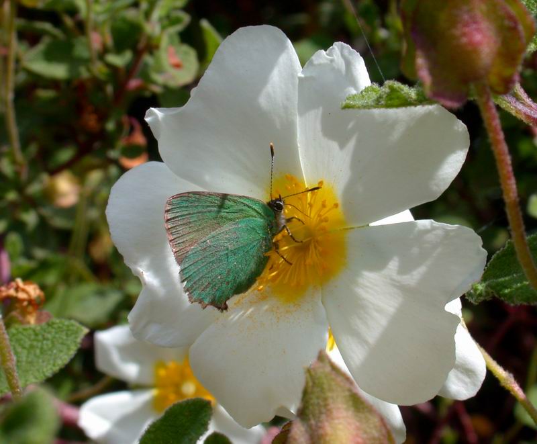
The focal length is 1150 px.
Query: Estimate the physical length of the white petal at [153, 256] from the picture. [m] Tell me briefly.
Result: Maybe 0.021 m.
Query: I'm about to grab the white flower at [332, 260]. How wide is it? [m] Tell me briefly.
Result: Something like 0.045 m.
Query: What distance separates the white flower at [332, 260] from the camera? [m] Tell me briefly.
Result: Somewhere near 0.137 m.
